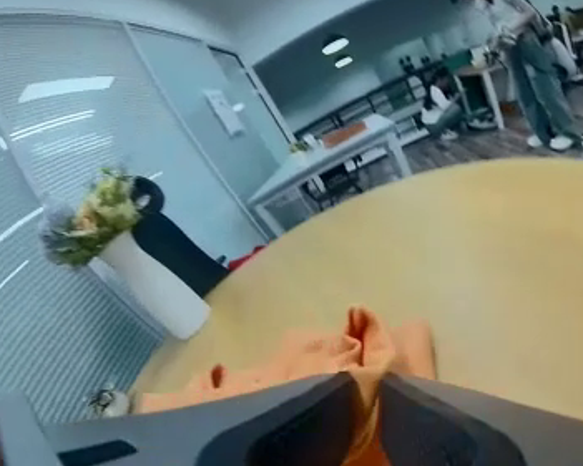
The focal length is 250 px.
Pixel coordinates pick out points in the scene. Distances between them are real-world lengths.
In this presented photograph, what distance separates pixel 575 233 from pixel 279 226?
161.1 centimetres

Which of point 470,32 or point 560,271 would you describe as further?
point 470,32

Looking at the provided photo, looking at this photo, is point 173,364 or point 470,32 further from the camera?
point 470,32

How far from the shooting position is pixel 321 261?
411 millimetres

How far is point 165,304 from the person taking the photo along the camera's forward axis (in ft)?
1.599

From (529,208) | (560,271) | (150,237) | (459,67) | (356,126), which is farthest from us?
(459,67)

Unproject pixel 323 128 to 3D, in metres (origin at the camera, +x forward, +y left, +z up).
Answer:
(3.692, -0.421, 1.595)

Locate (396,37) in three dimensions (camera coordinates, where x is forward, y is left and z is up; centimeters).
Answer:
(317.4, -141.4, 314.4)

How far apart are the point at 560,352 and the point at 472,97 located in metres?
3.741

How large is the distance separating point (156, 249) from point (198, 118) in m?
1.593

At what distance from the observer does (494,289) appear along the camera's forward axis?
16.1 centimetres

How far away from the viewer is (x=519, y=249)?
170 millimetres

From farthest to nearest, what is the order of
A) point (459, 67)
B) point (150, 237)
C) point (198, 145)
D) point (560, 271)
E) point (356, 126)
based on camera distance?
1. point (459, 67)
2. point (198, 145)
3. point (356, 126)
4. point (150, 237)
5. point (560, 271)

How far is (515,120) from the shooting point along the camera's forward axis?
1.988m

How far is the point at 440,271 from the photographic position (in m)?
0.221

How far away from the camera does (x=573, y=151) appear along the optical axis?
104.2 centimetres

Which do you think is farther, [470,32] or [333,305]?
[470,32]

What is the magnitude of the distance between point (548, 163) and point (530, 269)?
0.218m

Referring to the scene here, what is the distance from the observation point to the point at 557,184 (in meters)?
0.188

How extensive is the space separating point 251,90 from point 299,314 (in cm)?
339.7

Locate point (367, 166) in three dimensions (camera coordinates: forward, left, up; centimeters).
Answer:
(351.3, -108.2, 99.8)

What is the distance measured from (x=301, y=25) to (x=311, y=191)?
2.464m

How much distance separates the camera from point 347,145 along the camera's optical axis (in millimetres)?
1333
